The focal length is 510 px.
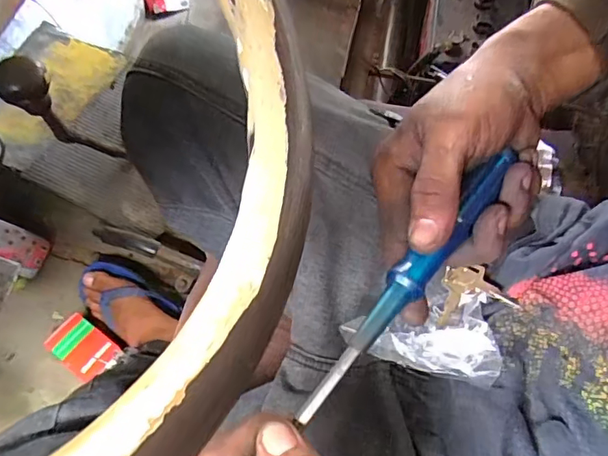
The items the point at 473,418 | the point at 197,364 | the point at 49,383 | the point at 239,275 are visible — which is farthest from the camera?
the point at 49,383

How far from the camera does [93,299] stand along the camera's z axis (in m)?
0.819

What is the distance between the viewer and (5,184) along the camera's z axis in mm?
838

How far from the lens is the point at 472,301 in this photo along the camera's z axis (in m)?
0.398

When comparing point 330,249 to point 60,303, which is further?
point 60,303

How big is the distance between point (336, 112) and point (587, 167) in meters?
0.435

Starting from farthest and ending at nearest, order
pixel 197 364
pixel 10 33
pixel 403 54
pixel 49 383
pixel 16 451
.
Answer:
pixel 403 54
pixel 10 33
pixel 49 383
pixel 16 451
pixel 197 364

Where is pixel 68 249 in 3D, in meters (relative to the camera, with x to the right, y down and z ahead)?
(-0.412, 0.037, 0.895)

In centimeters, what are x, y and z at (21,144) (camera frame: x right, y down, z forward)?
(-47.7, -14.1, 86.3)

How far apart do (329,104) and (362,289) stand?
152 mm

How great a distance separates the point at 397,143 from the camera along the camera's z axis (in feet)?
0.926

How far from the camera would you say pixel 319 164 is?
0.399 meters

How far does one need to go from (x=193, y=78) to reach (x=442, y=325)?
0.274 metres

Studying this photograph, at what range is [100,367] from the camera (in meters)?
0.737

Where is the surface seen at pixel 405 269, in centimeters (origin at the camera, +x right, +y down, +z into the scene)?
(5.2, 2.2, 26.5)

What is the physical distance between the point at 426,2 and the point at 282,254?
1036 mm

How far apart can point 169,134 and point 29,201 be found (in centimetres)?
56.0

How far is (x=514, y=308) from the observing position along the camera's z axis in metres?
0.380

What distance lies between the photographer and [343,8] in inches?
50.87

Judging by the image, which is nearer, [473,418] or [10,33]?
[473,418]

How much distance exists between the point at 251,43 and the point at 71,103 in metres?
0.835

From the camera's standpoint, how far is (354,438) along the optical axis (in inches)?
14.22

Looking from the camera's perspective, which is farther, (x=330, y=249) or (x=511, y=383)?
(x=330, y=249)
